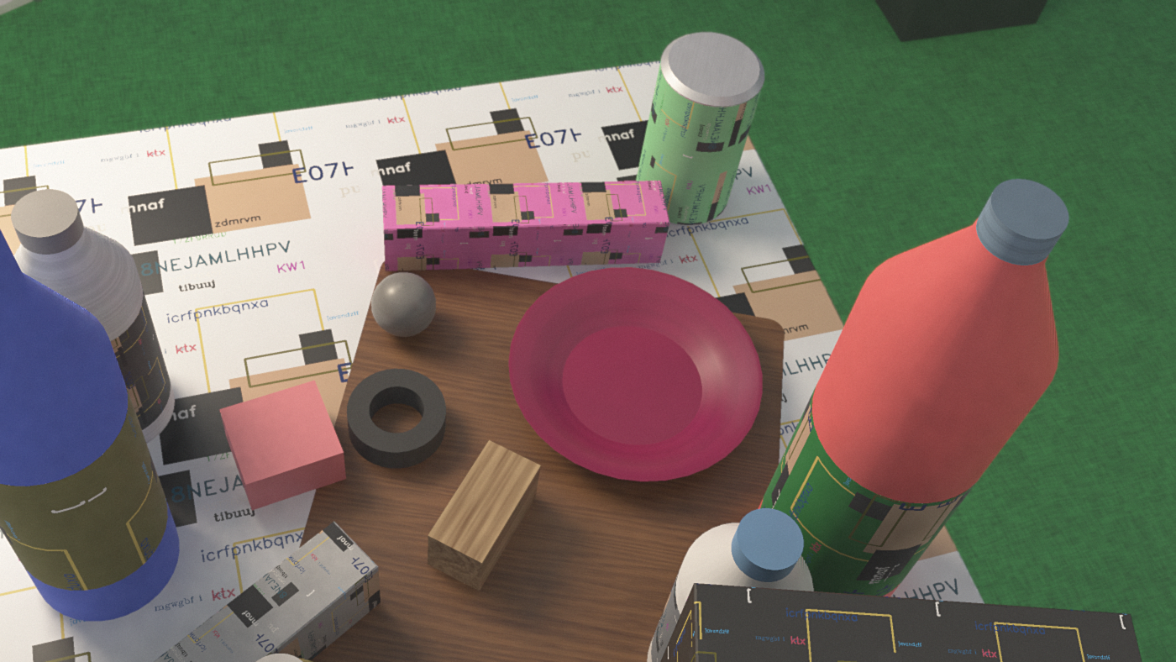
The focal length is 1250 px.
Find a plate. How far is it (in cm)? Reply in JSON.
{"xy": [635, 374], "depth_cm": 78.4}
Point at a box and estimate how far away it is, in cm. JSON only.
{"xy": [523, 224], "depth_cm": 79.4}
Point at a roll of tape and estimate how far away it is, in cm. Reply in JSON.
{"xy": [396, 443], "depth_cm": 72.0}
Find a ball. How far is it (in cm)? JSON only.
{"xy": [403, 304], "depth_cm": 75.6}
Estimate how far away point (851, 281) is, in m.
1.950
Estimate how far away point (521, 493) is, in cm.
69.1
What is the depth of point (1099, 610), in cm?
166.7
